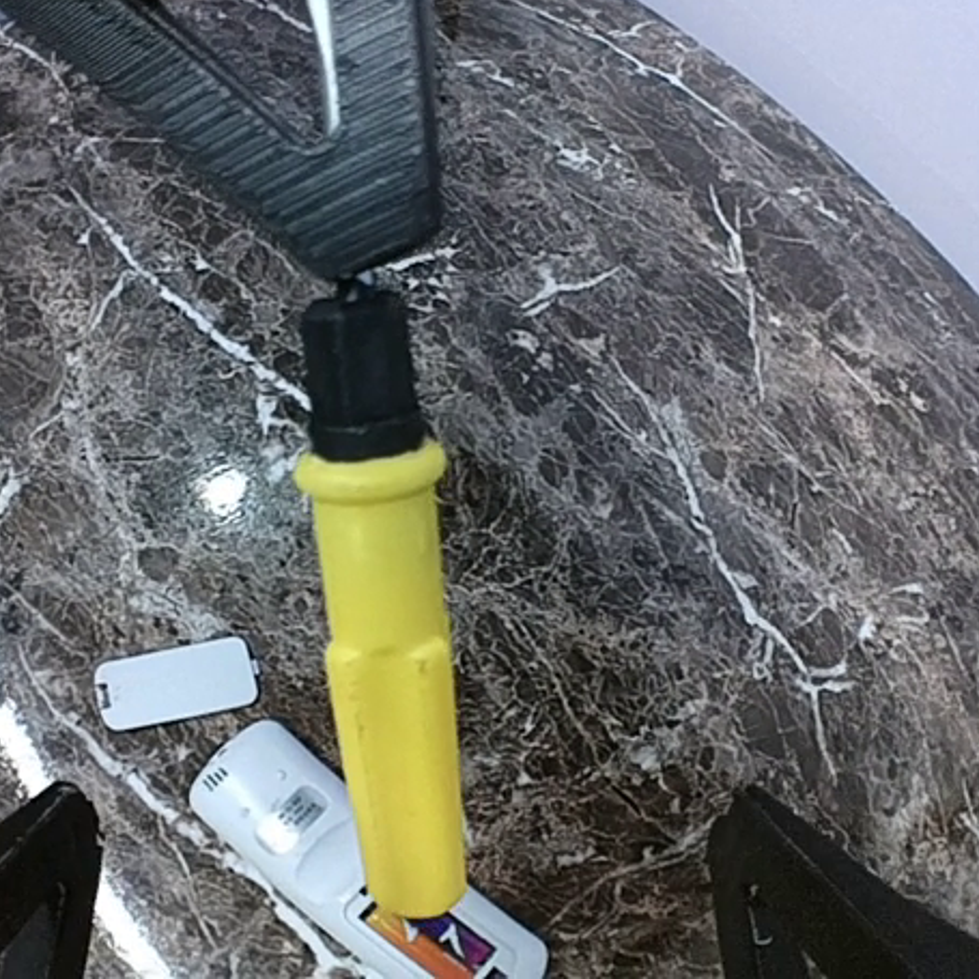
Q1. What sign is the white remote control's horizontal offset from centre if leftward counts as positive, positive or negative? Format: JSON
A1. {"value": "positive"}

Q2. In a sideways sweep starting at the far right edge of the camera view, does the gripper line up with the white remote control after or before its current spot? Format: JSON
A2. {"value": "after"}

